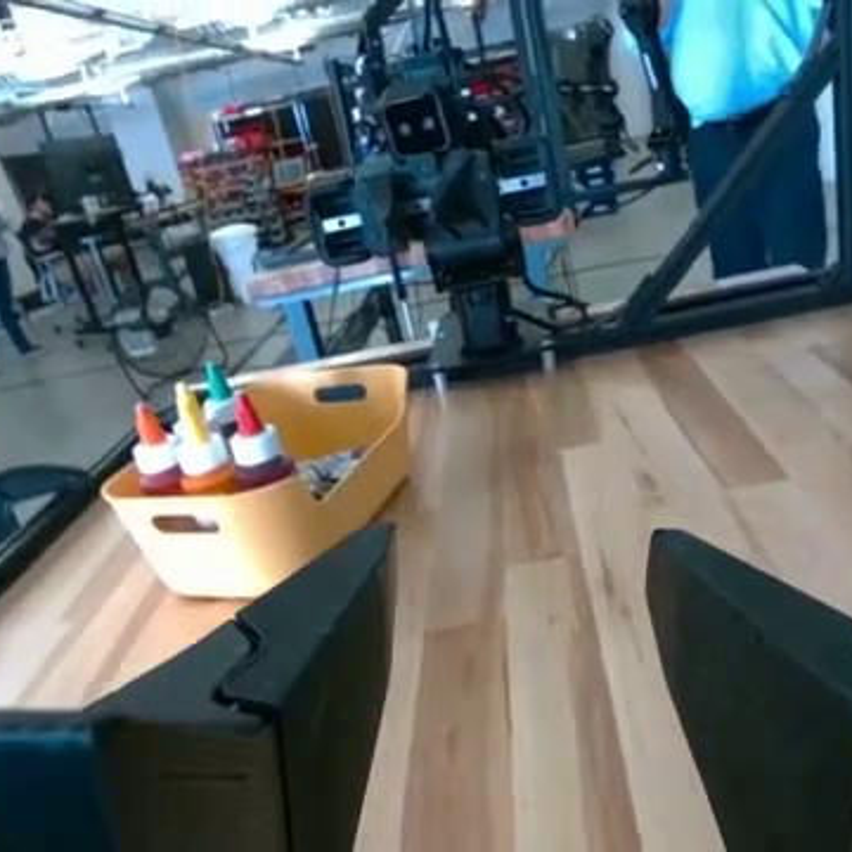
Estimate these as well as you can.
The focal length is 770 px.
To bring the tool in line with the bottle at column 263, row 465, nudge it left.
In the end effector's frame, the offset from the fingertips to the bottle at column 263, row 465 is 13.0 cm to the left, 11.6 cm down and 31.8 cm forward.
